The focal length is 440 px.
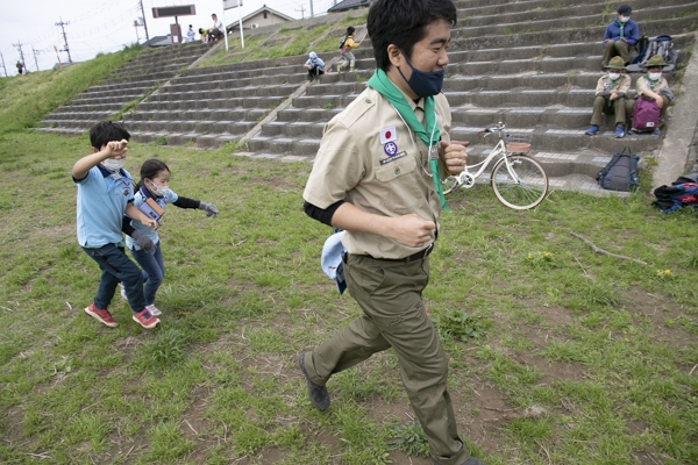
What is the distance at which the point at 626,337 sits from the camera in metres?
3.06

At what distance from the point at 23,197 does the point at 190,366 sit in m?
6.70

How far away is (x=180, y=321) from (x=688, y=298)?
4.08 metres

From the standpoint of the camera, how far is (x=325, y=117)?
10.0 metres

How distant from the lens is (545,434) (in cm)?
238

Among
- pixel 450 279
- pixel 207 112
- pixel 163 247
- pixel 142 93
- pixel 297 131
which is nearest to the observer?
pixel 450 279

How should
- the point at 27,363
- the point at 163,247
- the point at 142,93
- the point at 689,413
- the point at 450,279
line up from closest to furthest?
the point at 689,413, the point at 27,363, the point at 450,279, the point at 163,247, the point at 142,93

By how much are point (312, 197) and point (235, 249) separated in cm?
341

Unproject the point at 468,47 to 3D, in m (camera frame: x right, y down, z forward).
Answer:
(2.82, -4.39, 10.36)

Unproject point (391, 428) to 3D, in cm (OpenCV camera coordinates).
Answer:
(24, 111, 248)

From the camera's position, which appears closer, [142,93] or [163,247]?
[163,247]

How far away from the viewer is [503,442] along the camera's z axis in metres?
2.37

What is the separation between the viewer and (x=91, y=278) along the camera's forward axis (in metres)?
4.48

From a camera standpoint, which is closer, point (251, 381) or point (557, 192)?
point (251, 381)

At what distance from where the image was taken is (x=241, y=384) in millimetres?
2926

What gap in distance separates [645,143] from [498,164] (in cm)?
225

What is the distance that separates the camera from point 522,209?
5.43m

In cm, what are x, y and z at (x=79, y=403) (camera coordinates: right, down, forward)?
(-172, 110, 280)

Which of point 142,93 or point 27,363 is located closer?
point 27,363

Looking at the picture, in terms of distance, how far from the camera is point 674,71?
7.11 m

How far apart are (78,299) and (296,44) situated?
41.3 ft

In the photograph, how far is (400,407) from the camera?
2646mm

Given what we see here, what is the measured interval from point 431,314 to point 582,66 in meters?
7.15
